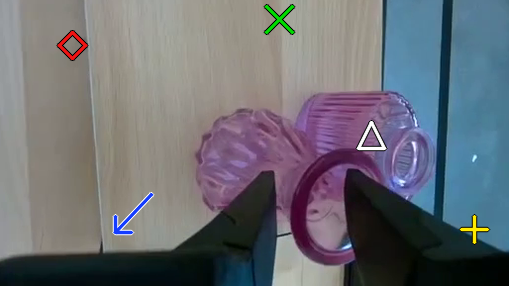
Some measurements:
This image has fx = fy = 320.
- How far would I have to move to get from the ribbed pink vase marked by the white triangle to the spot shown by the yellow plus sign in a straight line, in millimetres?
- About 1951 mm
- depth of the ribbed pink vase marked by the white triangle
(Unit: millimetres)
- About 158 mm
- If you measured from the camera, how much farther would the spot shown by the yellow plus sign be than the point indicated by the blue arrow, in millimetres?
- About 1457 mm
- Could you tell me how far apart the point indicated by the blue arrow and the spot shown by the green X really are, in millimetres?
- About 174 mm
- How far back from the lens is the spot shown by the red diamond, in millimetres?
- About 199 mm
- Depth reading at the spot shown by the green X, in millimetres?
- About 205 mm
